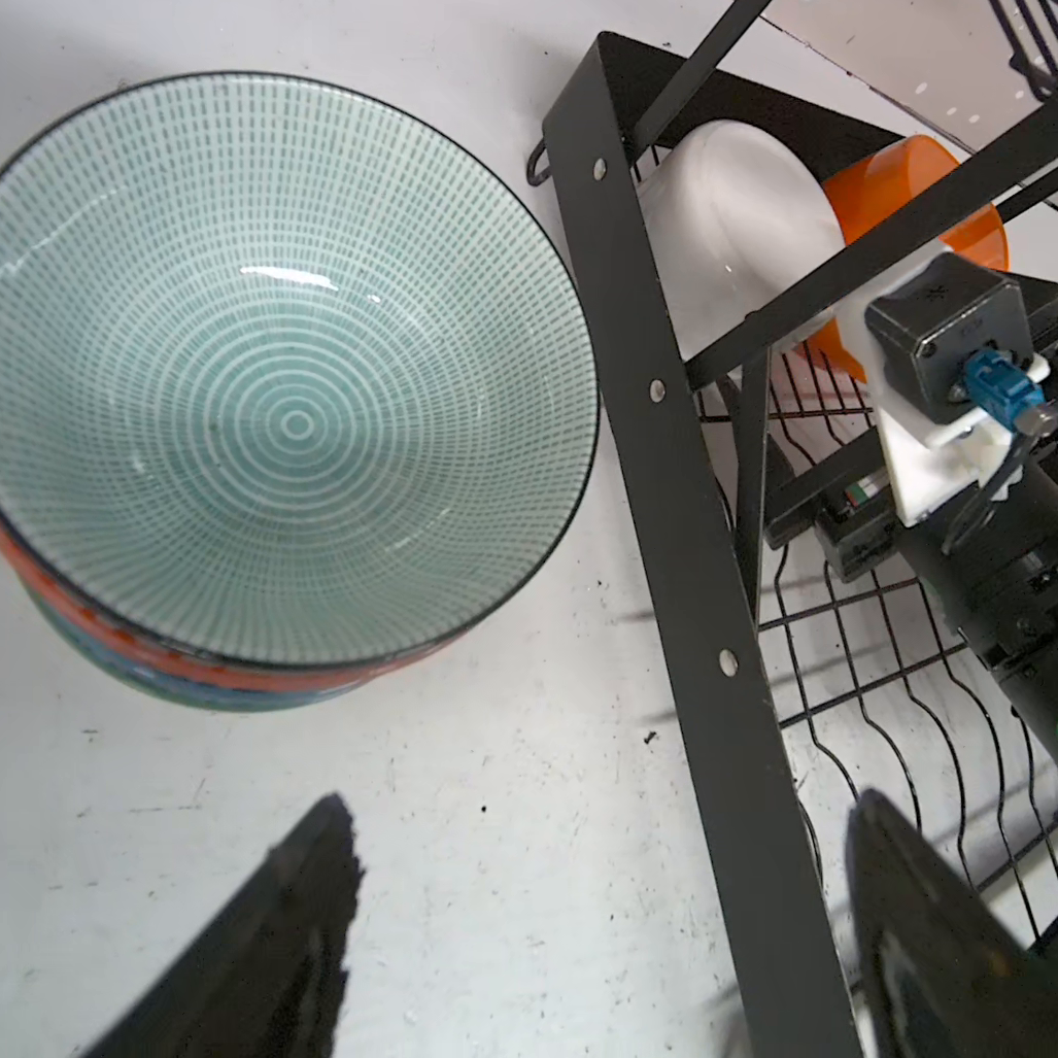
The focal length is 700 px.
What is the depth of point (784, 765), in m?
0.223
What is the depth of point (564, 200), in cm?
32.0
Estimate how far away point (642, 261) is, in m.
0.273
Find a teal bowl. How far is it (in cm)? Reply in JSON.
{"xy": [267, 356], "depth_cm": 16.7}
